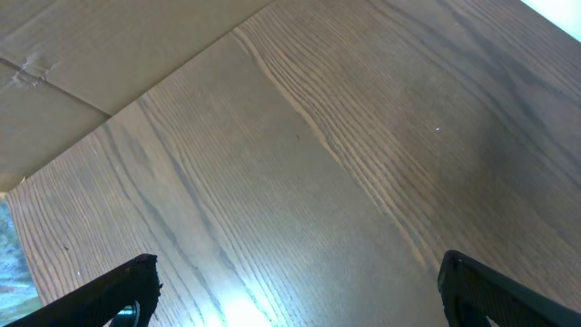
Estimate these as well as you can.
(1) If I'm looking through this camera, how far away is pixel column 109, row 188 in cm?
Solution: ~43.8 cm.
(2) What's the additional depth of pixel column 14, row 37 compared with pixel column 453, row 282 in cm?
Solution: ~23.0 cm.
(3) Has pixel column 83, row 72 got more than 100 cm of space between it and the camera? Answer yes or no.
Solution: No.
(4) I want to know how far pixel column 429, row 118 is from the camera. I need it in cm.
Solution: ~39.5 cm.
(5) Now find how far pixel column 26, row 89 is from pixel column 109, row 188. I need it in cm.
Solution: ~16.0 cm.
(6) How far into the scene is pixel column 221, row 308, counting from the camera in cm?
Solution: ~36.8 cm.
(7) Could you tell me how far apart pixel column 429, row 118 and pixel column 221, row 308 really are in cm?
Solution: ~36.7 cm.
